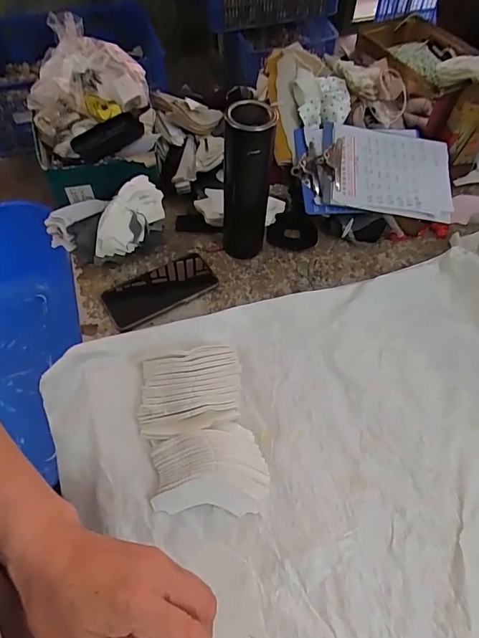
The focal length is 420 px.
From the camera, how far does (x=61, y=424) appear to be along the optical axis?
0.531m

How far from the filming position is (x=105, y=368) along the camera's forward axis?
558 mm

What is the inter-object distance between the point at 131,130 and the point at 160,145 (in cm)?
8.8

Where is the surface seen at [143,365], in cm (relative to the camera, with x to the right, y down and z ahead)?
(-12.4, 6.0, 54.6)

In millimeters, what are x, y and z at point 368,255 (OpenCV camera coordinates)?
(208, -103, 685)

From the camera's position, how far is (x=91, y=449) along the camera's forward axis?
1.669ft

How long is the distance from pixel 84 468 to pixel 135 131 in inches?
19.81

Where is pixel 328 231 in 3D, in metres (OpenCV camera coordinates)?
(0.149, -0.146, 0.705)

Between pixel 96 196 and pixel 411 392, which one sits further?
pixel 96 196

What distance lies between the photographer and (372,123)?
2.439ft

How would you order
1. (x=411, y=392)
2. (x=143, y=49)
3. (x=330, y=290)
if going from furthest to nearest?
(x=143, y=49), (x=330, y=290), (x=411, y=392)

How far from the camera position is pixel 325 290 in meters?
0.619

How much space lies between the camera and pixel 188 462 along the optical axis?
47.3cm

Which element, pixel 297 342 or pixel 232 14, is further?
pixel 232 14

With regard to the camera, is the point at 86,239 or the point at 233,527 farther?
the point at 86,239

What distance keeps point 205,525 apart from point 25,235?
27.13 inches

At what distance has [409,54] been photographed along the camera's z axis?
0.807 m

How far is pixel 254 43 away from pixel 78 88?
195.2cm

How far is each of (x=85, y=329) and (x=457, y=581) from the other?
1.748 ft

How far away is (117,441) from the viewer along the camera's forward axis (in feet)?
1.664

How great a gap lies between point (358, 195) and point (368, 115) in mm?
191

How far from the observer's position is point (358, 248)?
693mm

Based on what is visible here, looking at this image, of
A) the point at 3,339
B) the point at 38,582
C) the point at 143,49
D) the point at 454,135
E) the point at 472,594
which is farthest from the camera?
the point at 143,49
